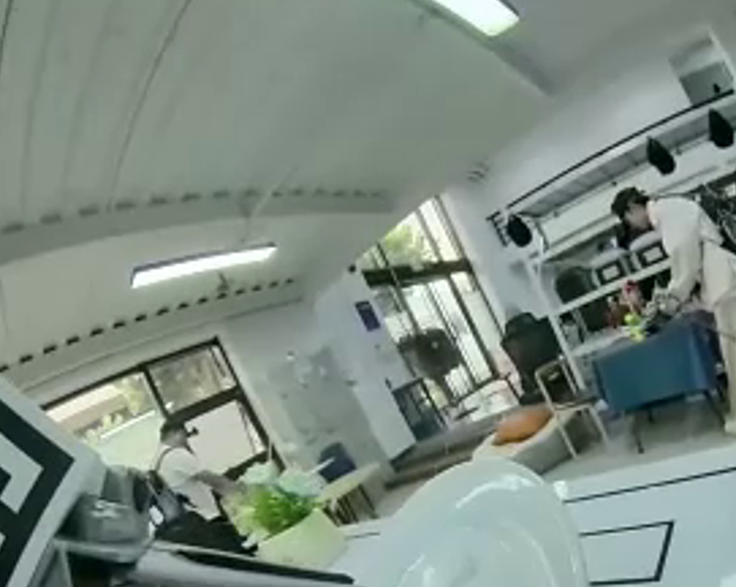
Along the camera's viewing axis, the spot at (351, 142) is 11.3 ft out.
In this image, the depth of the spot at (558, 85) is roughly 10.9 ft.
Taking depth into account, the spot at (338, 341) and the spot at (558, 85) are 11.6 ft apart.
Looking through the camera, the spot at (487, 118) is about 12.1 ft away.
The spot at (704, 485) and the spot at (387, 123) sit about 11.4 ft from each other.
